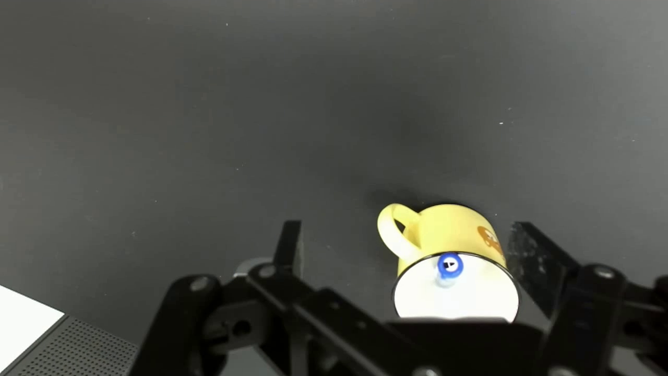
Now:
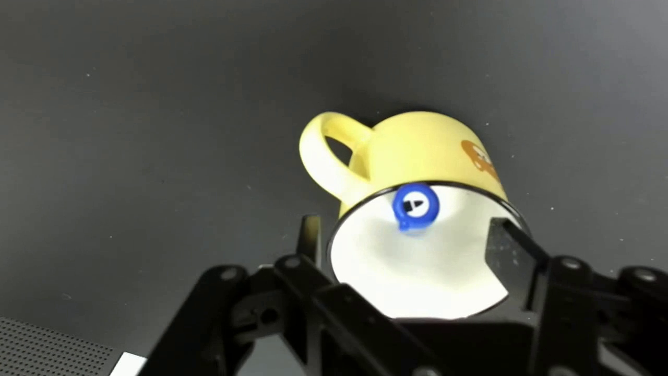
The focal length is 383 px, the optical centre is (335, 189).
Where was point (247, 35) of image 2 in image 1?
[344, 154]
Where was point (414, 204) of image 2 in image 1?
[450, 264]
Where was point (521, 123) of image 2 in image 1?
[519, 215]
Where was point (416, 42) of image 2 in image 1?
[449, 163]
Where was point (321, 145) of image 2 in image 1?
[392, 225]
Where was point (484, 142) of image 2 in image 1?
[493, 227]
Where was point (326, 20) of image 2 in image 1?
[394, 148]
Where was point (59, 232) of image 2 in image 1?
[183, 272]
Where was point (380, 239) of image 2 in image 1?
[427, 285]
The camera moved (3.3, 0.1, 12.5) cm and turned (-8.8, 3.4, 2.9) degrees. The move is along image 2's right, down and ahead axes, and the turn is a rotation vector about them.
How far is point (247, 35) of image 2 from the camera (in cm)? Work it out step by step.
In image 1: (344, 154)
Lens distortion: small
Without the rotation = (344, 154) rotated by (8.8, -3.4, -2.9) degrees = (318, 93)
Parallax in x = 318 − 247 = 71 px
Pixels from centre = 318 − 335 = -17 px
Depth = (focal length × move right − pixels from centre × move ahead) ÷ parallax = (383 × 3.3 − (-17) × 12.5) ÷ 71 = (1263.9 − (-212.5)) ÷ 71 = 1476.4 ÷ 71 = 20.8 cm
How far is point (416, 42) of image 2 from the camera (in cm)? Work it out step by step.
In image 1: (449, 163)
Lens distortion: small
Without the rotation = (449, 163) rotated by (8.8, -3.4, -2.9) degrees = (424, 98)
Parallax in y = 98 − 42 = 56 px
Pixels from centre = 98 − 189 = -91 px
Depth = (focal length × move down − pixels from centre × move ahead) ÷ parallax = (383 × 0.1 − (-91) × 12.5) ÷ 56 = (38.3 − (-1137.5)) ÷ 56 = 1175.8 ÷ 56 = 21.0 cm
